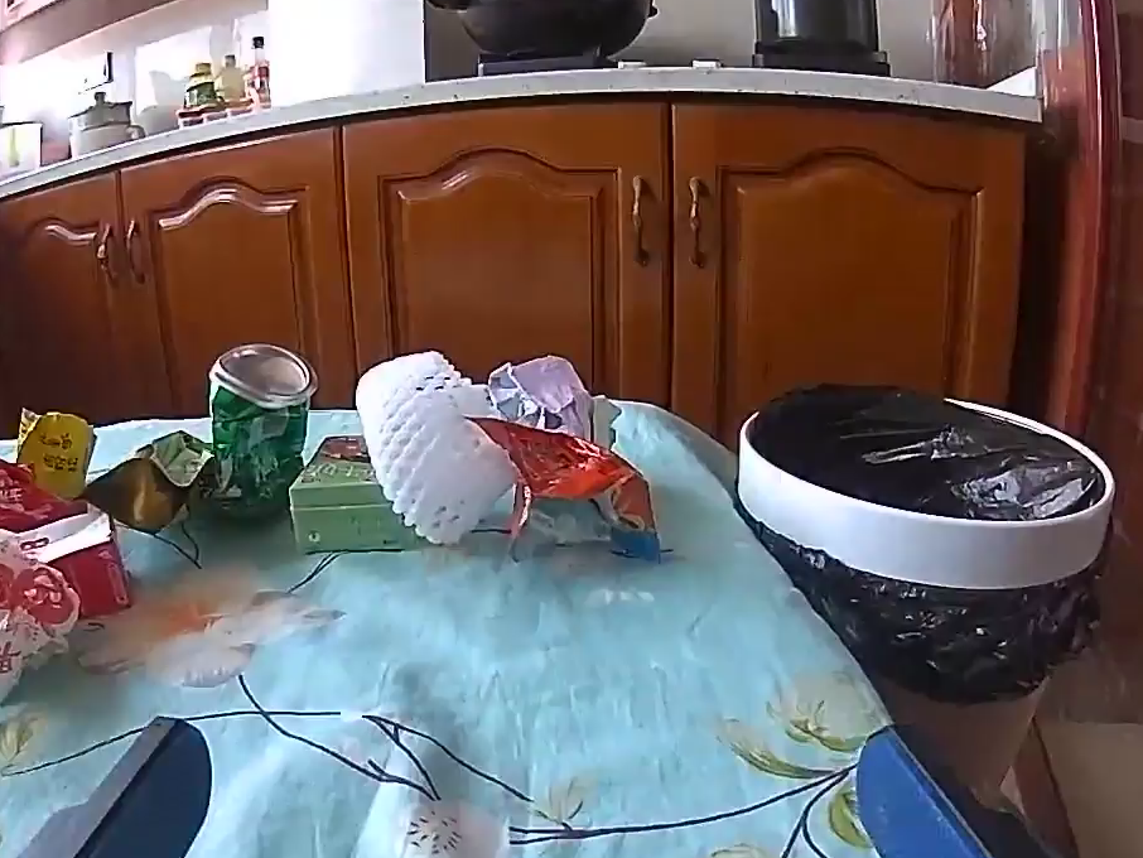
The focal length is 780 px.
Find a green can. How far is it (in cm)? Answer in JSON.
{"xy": [263, 390], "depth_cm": 35.0}
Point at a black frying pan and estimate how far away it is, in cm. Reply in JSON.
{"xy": [550, 8], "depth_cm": 101.0}
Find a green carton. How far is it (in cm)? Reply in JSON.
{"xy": [339, 509], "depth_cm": 33.5}
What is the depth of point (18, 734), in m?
0.21
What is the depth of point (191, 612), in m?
0.30
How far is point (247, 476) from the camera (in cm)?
36.3
